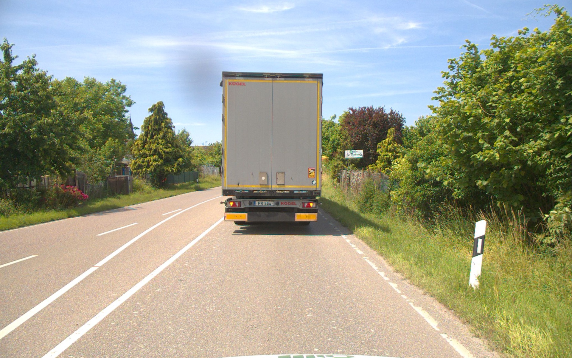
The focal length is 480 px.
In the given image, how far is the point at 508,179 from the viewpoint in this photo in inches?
352

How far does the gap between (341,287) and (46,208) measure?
1690cm

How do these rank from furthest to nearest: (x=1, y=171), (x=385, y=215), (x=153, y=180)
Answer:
(x=153, y=180)
(x=1, y=171)
(x=385, y=215)

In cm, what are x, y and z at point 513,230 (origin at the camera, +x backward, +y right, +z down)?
(-943, 436, 101)

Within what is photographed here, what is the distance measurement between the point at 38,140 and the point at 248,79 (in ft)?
38.2

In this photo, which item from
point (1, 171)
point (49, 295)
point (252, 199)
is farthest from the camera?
point (1, 171)

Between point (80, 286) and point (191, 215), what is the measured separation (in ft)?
37.4

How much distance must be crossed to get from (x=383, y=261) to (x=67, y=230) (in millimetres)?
9636

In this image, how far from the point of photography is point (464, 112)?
29.9 ft

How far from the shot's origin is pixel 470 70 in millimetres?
9898

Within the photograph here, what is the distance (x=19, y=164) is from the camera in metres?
20.8

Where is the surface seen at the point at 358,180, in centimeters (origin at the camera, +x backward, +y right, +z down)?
(-2324, 328, 20)

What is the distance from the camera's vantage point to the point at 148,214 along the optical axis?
1886 centimetres

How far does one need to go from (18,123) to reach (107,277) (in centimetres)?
1432

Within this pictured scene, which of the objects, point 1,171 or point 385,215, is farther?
point 1,171

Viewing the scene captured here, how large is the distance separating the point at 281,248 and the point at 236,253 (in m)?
1.10

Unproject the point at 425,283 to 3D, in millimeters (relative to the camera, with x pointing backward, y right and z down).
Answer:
(-6660, 1868, 1418)

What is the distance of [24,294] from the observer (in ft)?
20.5

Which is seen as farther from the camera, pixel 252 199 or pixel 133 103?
pixel 133 103

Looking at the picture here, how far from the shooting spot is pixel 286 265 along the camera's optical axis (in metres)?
8.23

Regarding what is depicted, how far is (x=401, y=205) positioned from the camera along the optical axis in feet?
47.9

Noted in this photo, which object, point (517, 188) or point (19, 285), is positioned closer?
point (19, 285)

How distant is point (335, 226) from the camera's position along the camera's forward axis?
14623mm
